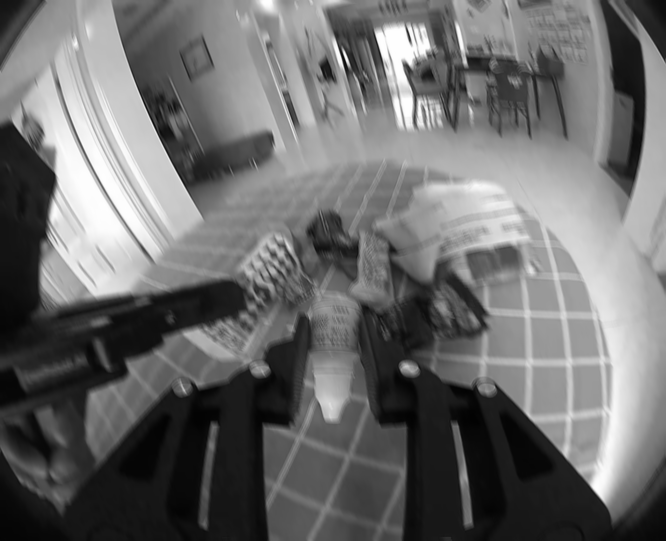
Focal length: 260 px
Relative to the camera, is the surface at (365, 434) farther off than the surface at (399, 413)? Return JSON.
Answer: {"estimate": true}
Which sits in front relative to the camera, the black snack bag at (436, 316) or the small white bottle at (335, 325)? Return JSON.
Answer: {"estimate": "small white bottle"}
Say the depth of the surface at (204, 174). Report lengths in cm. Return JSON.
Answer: {"estimate_cm": 300.3}
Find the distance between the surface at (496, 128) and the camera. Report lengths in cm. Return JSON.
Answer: {"estimate_cm": 211.2}
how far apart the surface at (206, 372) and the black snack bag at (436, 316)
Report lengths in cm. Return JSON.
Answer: {"estimate_cm": 17.6}
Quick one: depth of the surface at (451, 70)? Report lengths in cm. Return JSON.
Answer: {"estimate_cm": 196.9}
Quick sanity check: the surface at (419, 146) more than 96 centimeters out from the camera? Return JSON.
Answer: {"estimate": true}
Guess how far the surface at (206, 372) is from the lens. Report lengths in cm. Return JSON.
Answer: {"estimate_cm": 17.3}
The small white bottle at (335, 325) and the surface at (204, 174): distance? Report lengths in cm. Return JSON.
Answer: {"estimate_cm": 355.7}
